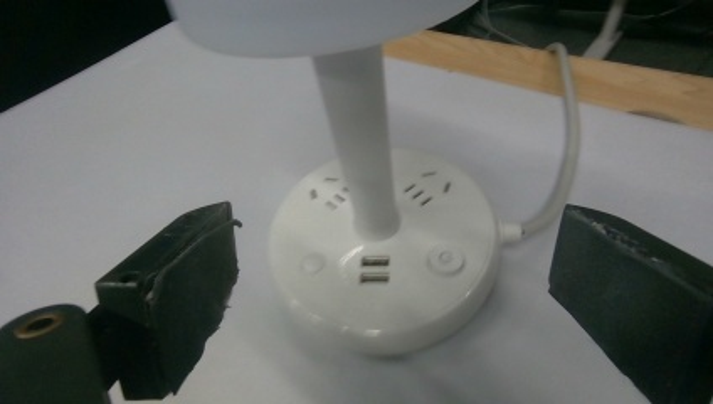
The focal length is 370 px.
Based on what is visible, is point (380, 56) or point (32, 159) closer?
point (380, 56)

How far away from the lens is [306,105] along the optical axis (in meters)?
0.32

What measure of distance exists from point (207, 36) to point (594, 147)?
245mm

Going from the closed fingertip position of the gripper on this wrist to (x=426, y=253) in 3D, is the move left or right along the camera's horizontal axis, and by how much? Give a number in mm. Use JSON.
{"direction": "right", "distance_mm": 24}

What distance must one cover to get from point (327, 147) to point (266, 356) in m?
0.15

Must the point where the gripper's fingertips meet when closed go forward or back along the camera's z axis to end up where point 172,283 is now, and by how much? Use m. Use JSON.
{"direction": "back", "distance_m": 0.047}

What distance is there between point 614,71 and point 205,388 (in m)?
0.39

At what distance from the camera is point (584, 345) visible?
0.532 feet

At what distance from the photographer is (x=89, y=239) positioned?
9.87 inches

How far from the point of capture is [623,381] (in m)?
0.15

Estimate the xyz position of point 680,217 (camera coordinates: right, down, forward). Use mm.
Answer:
(175, 9, 196)

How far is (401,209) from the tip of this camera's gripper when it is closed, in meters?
0.08

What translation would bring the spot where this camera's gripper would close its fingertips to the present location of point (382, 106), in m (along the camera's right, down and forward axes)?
(0.001, -0.040, 0.019)

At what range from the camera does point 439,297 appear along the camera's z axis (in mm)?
156

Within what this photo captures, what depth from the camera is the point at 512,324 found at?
0.17 meters

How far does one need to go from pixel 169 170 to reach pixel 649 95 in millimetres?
390

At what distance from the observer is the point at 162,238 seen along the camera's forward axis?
0.07 m

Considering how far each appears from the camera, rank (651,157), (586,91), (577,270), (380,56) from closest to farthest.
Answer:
(577,270), (380,56), (651,157), (586,91)

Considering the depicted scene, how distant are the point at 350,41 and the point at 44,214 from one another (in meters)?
0.31

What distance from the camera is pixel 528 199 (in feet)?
0.72

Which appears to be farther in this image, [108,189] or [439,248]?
[108,189]

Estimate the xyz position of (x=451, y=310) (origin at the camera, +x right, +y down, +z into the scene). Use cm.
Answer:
(4.0, 4.6, 15.4)

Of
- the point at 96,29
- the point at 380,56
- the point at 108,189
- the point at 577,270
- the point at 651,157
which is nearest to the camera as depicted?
the point at 577,270

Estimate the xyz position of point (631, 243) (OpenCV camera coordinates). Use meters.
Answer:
(0.053, 0.008, 0.069)

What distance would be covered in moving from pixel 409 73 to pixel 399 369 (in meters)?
0.25

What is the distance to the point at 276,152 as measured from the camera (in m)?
0.28

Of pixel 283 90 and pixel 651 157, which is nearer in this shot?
pixel 651 157
